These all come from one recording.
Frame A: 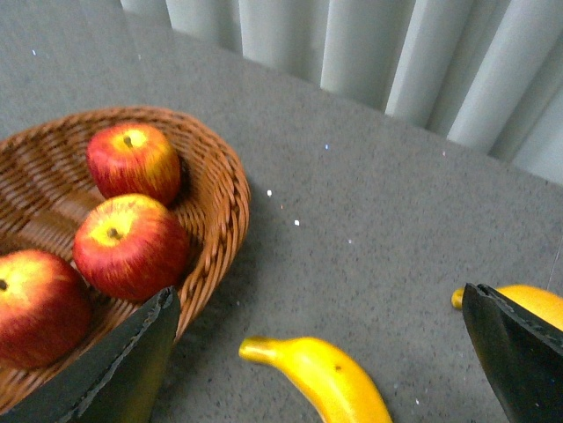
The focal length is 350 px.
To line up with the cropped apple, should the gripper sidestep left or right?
Left

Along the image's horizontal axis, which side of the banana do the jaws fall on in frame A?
Left

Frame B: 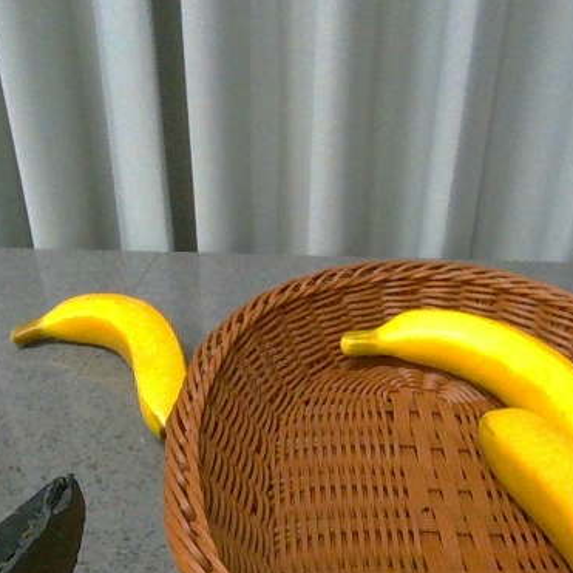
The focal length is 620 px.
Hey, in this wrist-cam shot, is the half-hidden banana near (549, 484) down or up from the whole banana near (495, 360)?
Down

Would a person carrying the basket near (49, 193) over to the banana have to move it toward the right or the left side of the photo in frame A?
Right

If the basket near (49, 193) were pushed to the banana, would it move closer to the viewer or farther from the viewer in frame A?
Closer

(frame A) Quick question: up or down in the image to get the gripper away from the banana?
Up

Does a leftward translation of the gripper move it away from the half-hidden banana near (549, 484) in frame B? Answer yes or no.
Yes

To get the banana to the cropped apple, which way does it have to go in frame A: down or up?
Up

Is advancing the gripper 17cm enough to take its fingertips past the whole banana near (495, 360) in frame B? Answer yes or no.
No

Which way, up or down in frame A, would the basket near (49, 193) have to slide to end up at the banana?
Down

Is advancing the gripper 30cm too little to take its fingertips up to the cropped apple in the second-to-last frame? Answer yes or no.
No

